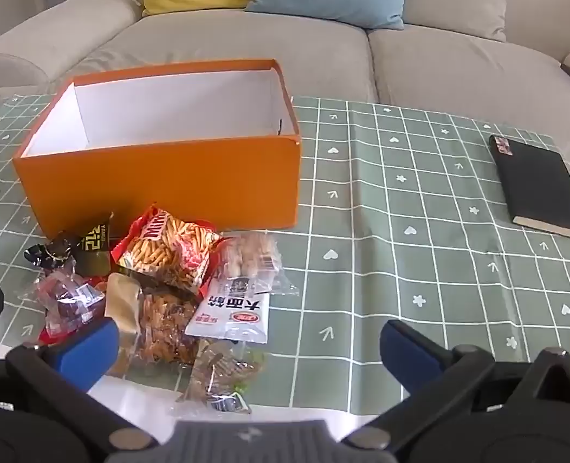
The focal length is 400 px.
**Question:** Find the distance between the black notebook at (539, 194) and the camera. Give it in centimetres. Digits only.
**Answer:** 49.2

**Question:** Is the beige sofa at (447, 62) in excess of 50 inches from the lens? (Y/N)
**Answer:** N

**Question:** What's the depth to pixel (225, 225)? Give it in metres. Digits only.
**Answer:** 0.430

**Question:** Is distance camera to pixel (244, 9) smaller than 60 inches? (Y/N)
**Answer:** Y

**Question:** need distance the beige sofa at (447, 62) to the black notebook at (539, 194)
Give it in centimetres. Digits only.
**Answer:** 47.1

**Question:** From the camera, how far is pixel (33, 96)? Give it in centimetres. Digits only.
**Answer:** 70.2

